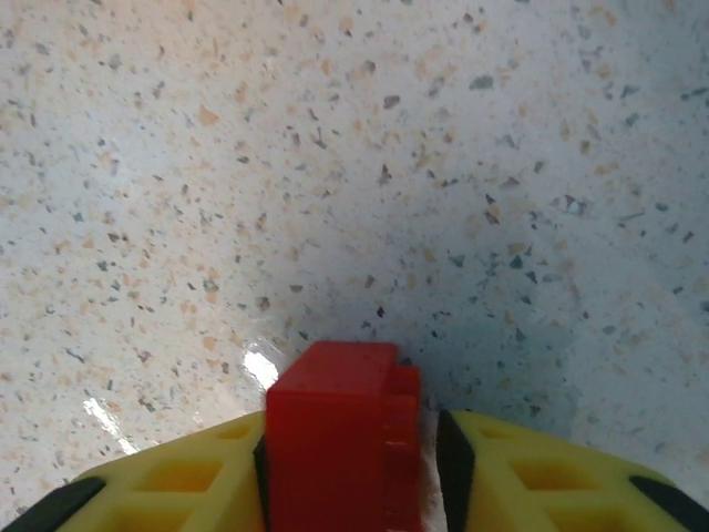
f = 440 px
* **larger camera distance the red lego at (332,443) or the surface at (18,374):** the surface at (18,374)
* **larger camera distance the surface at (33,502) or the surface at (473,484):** the surface at (33,502)
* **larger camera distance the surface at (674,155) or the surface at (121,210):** the surface at (121,210)
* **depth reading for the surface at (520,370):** 92 mm
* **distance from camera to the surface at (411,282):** 95 mm
